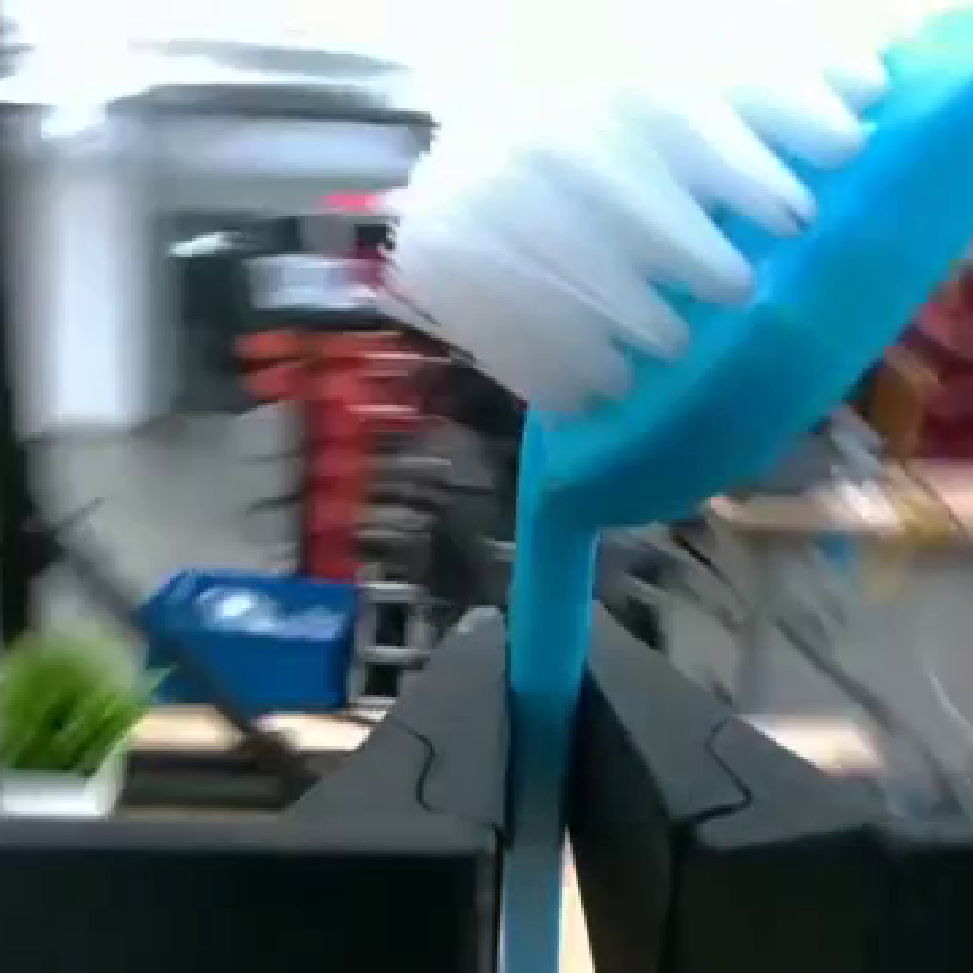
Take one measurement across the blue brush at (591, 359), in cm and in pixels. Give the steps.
Actual size ≈ 3.8 cm
Endpoints: (397, 240), (766, 467)
Apparent size = sqrt((766 - 397)^2 + (467 - 240)^2) = 433 px
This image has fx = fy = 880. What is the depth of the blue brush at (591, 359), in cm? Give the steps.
Distance from the camera = focal length * actual size / apparent size = 880 * 3.8 / 433 = 7.7 cm
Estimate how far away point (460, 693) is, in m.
0.08
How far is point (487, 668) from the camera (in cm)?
8.6
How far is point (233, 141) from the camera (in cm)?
439.1
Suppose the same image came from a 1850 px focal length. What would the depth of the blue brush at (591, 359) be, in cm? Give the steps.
Distance from the camera = focal length * actual size / apparent size = 1850 * 3.8 / 433 = 16.2 cm
